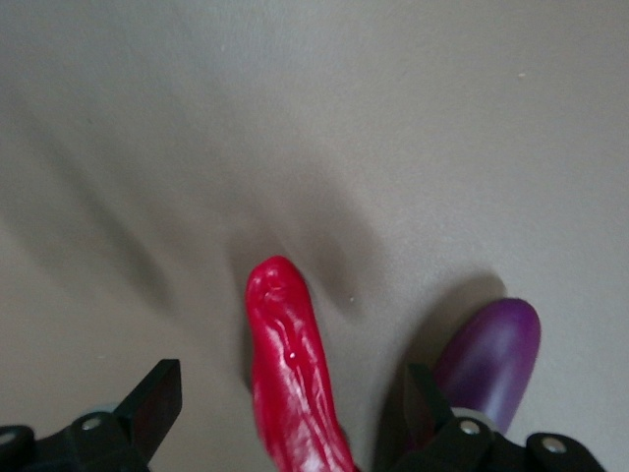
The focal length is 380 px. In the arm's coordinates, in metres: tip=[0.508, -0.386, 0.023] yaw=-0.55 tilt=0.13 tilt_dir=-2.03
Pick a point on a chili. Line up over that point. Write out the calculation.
Chili: pixel (292, 378)
Going straight down, the gripper lands at: (293, 384)
Gap right in the picture ~ -0.001 m
Gap up in the picture ~ 0.007 m
Picture right, in the arm's axes = (cos(yaw), sin(yaw)) = (cos(-0.55), sin(-0.55)) = (0.853, -0.523)
Picture up, in the arm's axes = (-sin(yaw), cos(yaw)) = (0.523, 0.853)
Move = gap right * picture right + gap up * picture up = -0.001 * (0.853, -0.523) + 0.007 * (0.523, 0.853) = (0.003, 0.006) m
New position = tip + move = (0.508, -0.386) + (0.003, 0.006) = (0.511, -0.380) m
Distance to move = sqrt(0.003**2 + 0.006**2) = 0.007 m
Lined up already (within 0.02 m)? 0.007 < 0.02, so yes
